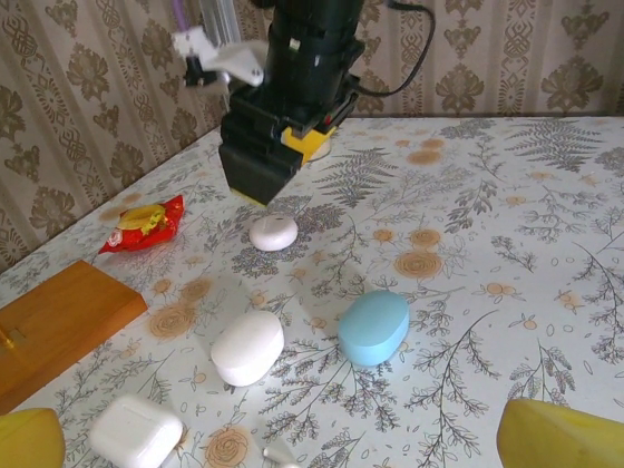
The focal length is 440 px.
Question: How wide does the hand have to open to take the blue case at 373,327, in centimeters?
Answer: I'd say 4.2 cm.

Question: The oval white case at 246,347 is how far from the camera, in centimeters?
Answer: 30.2 cm from the camera.

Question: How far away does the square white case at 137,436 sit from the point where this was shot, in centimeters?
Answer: That's 26.7 cm.

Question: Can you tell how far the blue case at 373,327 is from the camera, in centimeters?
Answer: About 29.4 cm from the camera.

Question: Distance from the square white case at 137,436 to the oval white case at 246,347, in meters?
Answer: approx 0.089 m

